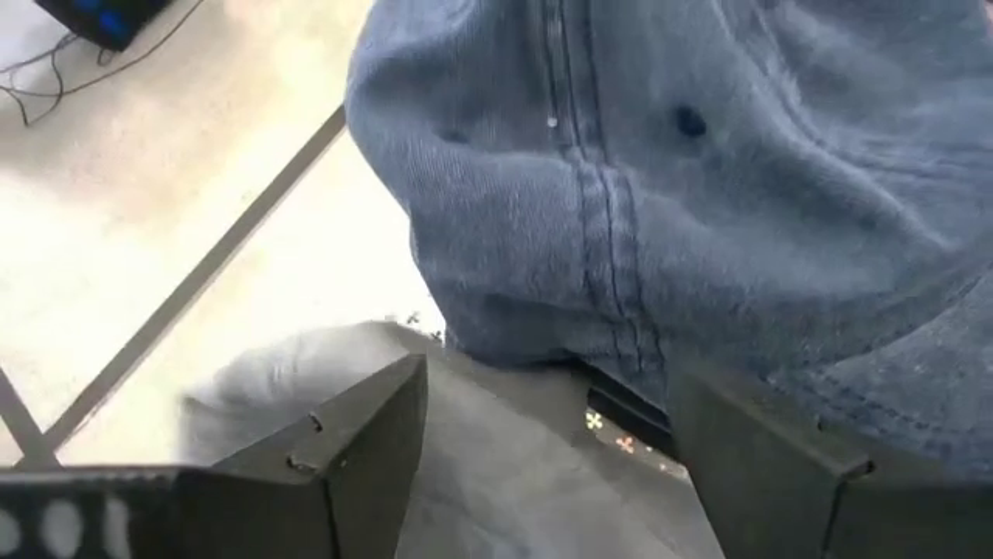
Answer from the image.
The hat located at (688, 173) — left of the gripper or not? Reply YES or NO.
NO

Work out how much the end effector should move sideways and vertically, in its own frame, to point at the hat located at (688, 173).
Right: 4.2 cm, then up: 3.7 cm.

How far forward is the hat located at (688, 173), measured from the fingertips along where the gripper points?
Roughly 4.6 cm.

